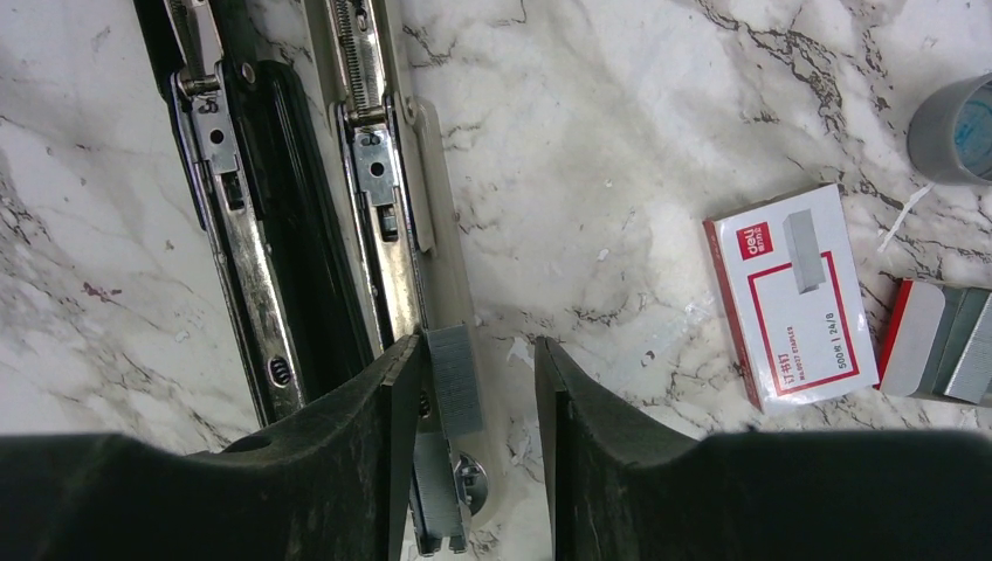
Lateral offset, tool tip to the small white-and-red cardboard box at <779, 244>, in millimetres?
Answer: 94 millimetres right
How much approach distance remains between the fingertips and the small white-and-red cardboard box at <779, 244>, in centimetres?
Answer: 3.0 centimetres
